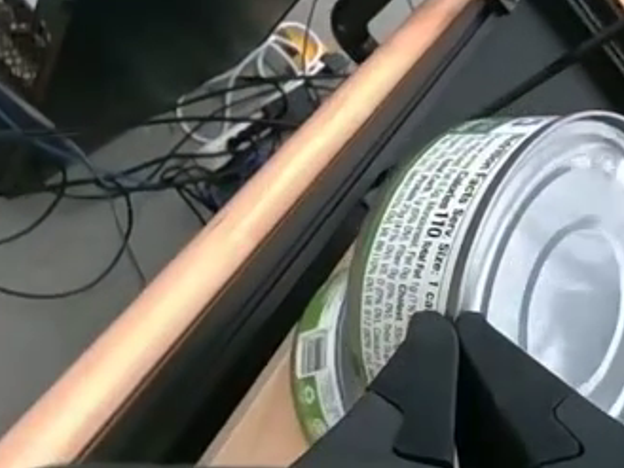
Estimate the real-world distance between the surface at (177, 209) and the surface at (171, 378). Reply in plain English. Straight line: 911 mm.
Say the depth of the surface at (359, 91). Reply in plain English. 315 mm or so.
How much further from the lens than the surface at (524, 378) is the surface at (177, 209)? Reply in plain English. About 1020 mm further away.
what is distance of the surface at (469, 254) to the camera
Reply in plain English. 109 mm.
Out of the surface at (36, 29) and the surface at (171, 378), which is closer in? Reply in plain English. I'd say the surface at (171, 378).
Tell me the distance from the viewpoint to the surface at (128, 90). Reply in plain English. I'd say 908 mm.
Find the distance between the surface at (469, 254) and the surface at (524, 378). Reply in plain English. approx 37 mm
